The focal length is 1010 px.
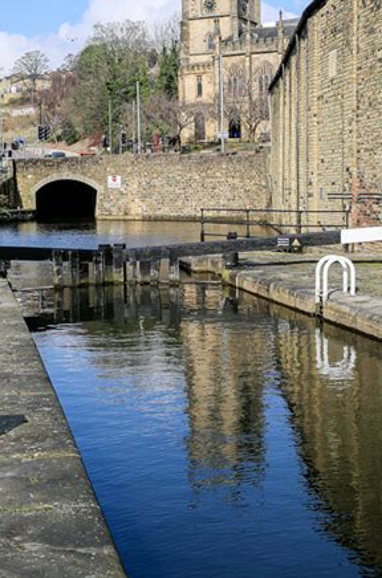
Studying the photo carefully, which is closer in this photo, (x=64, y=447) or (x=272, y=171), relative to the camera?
(x=64, y=447)

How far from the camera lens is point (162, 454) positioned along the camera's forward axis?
848 centimetres

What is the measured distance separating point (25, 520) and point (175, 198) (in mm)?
57741

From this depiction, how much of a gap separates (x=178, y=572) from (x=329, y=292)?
33.7 feet

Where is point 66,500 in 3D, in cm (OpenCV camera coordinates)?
(-69, 117, 561)

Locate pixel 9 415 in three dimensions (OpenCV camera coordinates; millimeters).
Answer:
(-1349, 944, 7557)

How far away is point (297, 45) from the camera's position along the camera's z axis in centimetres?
3580

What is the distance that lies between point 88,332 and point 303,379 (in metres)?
5.24

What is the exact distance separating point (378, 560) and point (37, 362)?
15.3ft

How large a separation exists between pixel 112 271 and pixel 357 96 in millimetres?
8565

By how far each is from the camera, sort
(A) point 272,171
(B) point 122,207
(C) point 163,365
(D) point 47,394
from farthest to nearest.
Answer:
(B) point 122,207 → (A) point 272,171 → (C) point 163,365 → (D) point 47,394

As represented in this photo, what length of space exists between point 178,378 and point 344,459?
3.79 metres

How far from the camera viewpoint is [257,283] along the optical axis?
19070 mm

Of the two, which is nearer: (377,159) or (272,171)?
(377,159)

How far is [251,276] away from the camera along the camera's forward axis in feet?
64.5

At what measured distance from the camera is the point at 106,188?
6358 centimetres

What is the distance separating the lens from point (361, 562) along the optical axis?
605 cm

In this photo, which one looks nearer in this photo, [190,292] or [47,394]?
[47,394]

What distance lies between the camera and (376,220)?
24.2 m

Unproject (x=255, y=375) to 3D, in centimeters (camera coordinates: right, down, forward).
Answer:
(74, 100, 1164)

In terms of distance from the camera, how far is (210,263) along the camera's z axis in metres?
24.5

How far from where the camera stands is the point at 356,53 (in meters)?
25.8

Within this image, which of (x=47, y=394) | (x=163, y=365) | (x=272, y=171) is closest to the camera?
(x=47, y=394)
